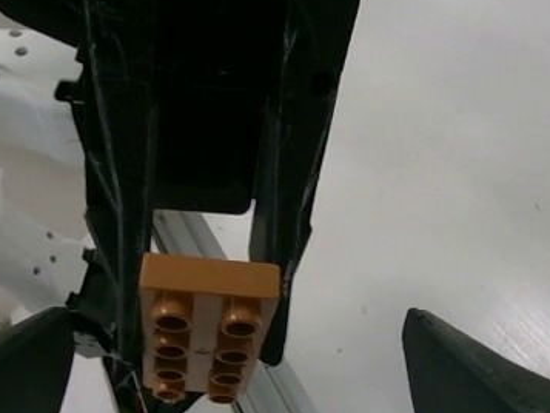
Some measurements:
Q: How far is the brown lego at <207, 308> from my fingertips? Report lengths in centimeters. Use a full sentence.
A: The gap between the jaw tips and the brown lego at <207, 308> is about 1.1cm.
